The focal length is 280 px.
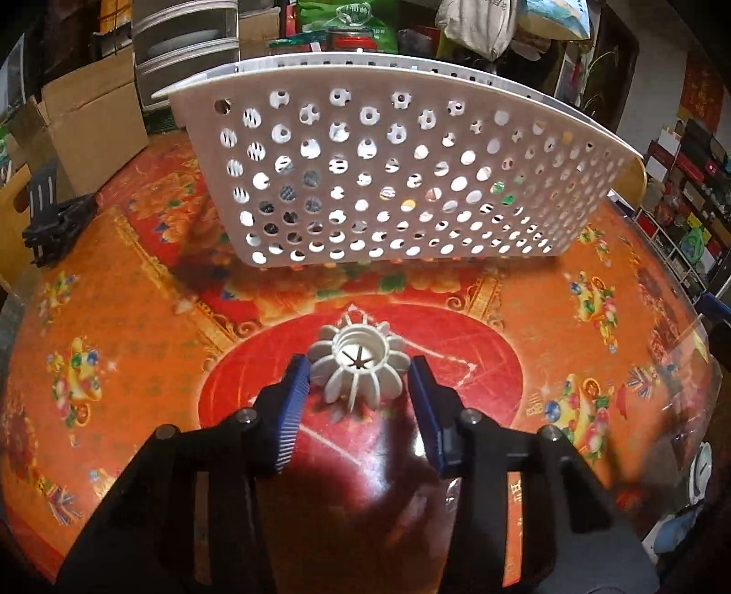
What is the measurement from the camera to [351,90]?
0.084 metres

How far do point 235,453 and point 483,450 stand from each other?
66 mm

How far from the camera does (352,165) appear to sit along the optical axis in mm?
112

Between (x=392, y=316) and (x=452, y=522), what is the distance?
0.119 metres

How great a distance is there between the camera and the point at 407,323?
160mm

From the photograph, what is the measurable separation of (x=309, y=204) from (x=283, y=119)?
0.047 meters

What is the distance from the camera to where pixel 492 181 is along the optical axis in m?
0.124

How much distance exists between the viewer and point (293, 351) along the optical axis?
0.145 metres

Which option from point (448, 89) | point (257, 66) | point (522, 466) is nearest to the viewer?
point (522, 466)

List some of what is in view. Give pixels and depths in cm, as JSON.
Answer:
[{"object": "table", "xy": [571, 347], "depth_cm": 15.0}, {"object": "white plastic basket", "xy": [393, 183], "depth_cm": 12.3}, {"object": "white ribbed ball", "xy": [359, 370], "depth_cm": 10.9}]

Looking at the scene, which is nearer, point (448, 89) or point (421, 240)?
point (448, 89)

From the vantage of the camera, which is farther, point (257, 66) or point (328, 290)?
point (257, 66)

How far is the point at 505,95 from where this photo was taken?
8.3cm

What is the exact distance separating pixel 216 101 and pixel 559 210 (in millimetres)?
199

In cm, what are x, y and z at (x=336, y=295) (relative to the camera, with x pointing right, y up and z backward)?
(-1.3, -0.4, -17.0)

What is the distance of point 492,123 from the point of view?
96mm

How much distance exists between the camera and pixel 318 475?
106mm

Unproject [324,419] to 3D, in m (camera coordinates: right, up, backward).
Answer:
(-0.016, -0.062, -0.123)
